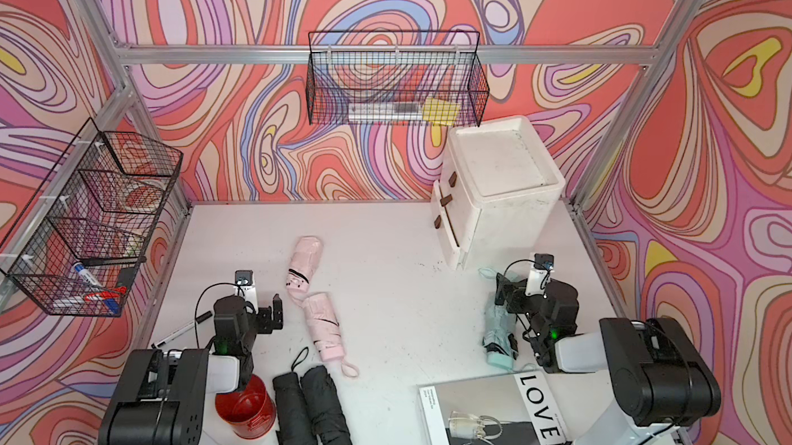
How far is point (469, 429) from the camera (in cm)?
78.9
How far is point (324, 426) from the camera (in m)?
0.792
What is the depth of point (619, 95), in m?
1.012
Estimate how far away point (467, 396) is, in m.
0.826
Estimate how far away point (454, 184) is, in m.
1.002
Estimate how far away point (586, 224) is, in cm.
122.8
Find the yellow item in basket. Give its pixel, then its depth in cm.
(434, 108), 92.0 cm
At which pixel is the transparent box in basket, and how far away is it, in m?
(397, 111), 0.838 m
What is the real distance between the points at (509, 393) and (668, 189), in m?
0.561
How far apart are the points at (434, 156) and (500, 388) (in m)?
0.633
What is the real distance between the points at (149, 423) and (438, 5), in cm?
89.5
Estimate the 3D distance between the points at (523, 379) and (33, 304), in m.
0.904
